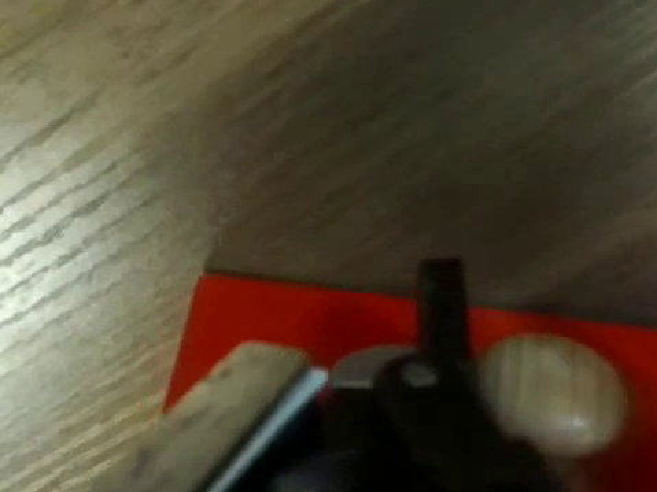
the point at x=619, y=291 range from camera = 190 millimeters
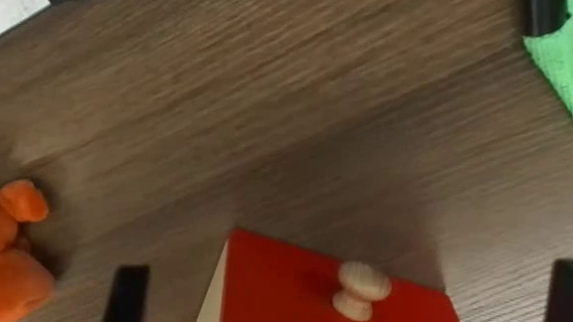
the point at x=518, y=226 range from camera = 350 millimeters
